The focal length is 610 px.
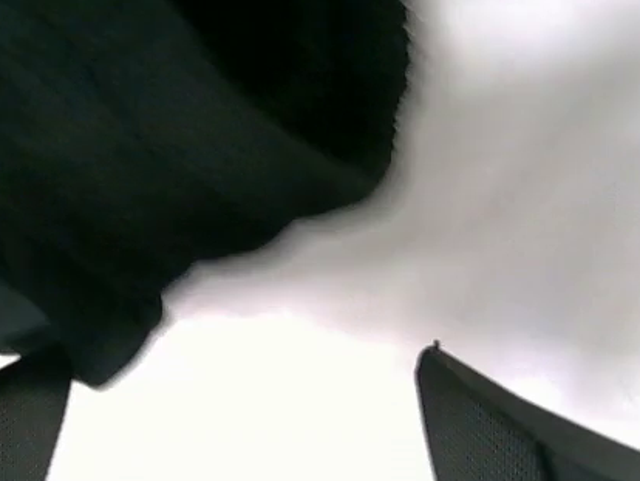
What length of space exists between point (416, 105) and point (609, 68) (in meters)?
0.036

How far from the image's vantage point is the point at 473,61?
0.125m

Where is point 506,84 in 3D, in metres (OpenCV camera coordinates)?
(0.037, -0.031, 0.126)

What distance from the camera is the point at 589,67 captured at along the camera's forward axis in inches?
4.80

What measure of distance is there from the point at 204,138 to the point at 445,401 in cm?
8.0

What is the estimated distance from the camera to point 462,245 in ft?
0.499

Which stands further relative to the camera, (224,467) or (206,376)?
(224,467)

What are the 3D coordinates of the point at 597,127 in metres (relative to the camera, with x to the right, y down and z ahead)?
(0.056, -0.022, 0.129)

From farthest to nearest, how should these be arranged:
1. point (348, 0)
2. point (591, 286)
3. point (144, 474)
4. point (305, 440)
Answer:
point (144, 474) → point (305, 440) → point (591, 286) → point (348, 0)

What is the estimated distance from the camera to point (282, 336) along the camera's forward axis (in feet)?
0.603

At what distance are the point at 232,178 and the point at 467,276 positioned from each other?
9.1cm

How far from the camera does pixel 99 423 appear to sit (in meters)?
0.235

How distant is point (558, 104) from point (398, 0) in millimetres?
39

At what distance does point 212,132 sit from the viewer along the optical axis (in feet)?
0.260

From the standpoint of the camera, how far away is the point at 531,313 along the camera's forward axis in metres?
0.162

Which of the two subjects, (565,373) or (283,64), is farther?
(565,373)

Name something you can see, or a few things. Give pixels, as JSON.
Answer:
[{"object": "shorts", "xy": [5, 112]}]

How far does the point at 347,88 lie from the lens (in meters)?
0.126
